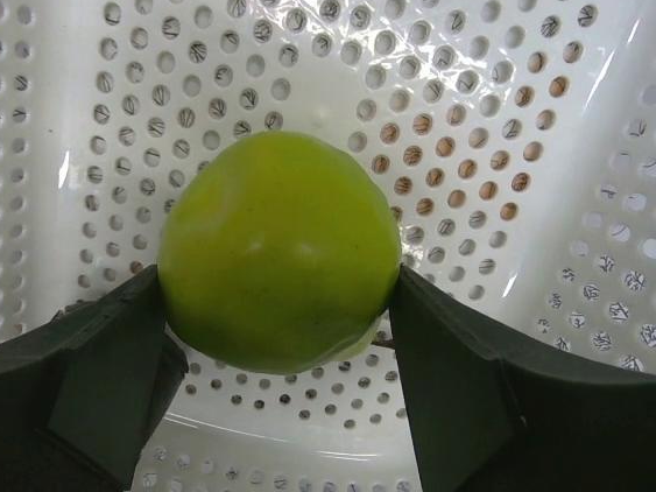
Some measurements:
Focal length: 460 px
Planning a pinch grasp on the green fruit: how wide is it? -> About 0.064 metres
